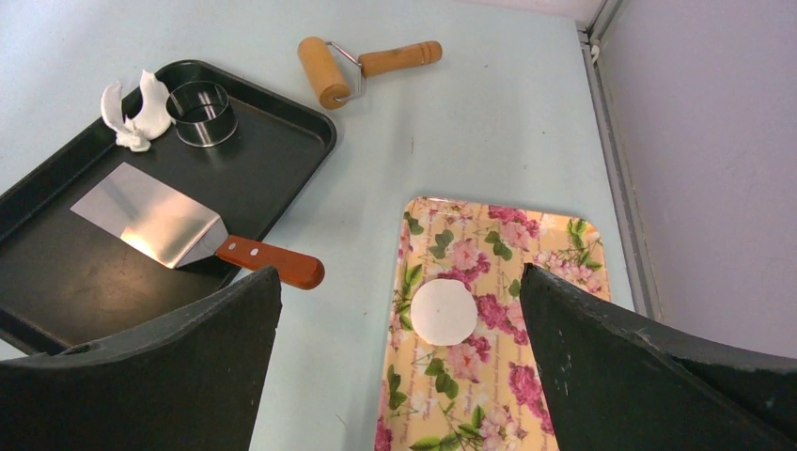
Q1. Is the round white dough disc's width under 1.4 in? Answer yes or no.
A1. no

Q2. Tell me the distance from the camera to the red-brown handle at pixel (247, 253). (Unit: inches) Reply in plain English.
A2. About 13.4 in.

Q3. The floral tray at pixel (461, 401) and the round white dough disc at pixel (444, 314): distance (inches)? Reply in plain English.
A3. Approximately 3.1 in.

